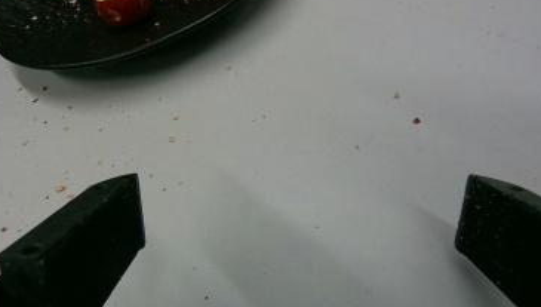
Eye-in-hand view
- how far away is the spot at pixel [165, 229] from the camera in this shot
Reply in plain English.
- Around 12.5cm.
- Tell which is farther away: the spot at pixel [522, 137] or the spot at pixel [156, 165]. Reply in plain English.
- The spot at pixel [156, 165] sits farther back.
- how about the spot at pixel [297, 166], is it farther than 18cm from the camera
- No
